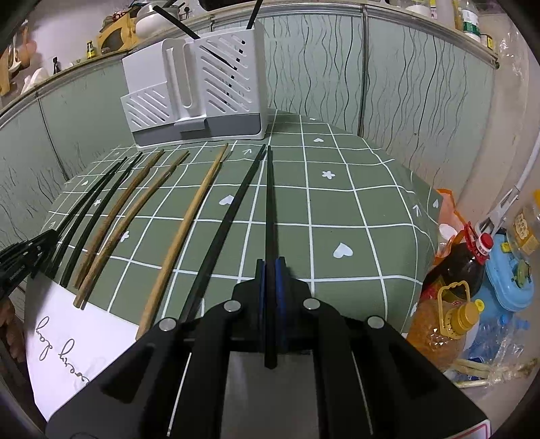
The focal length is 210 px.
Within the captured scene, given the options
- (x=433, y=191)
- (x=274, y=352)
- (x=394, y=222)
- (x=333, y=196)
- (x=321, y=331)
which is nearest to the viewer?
(x=321, y=331)

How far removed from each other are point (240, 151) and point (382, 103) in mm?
445

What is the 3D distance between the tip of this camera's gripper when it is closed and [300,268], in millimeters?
22

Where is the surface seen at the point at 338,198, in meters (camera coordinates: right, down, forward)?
(0.066, -0.016, 0.186)

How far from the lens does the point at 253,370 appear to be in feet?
0.294

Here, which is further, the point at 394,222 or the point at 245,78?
the point at 245,78

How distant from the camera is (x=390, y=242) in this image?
0.472 ft

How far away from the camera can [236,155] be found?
256 millimetres

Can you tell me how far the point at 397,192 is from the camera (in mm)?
180

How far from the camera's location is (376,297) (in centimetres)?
11.3

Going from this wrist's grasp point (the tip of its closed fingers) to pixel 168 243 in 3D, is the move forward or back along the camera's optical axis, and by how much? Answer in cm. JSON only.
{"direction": "forward", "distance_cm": 2.7}

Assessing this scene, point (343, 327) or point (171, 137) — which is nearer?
point (343, 327)

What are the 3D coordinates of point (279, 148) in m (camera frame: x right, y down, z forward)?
(0.016, -0.091, 0.268)

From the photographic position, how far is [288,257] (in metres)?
0.144

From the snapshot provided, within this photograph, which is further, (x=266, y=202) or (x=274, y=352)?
(x=266, y=202)

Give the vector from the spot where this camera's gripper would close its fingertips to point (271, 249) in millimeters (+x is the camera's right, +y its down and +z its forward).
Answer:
(1, -13, 16)

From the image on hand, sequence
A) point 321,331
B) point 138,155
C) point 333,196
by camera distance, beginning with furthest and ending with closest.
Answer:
point 138,155
point 333,196
point 321,331

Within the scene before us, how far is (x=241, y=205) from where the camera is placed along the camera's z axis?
18.4 centimetres

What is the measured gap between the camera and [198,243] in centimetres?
15.6

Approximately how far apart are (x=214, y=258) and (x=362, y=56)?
57.6 centimetres

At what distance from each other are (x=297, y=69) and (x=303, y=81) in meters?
0.041

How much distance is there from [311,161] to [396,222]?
4.82 inches

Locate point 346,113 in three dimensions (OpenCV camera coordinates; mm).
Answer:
(226, -292, 512)

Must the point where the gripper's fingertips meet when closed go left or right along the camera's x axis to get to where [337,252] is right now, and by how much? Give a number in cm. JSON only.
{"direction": "right", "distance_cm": 4.9}

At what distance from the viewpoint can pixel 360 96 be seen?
18.03 inches

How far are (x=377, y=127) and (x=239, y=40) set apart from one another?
0.459 m

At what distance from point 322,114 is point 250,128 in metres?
0.364
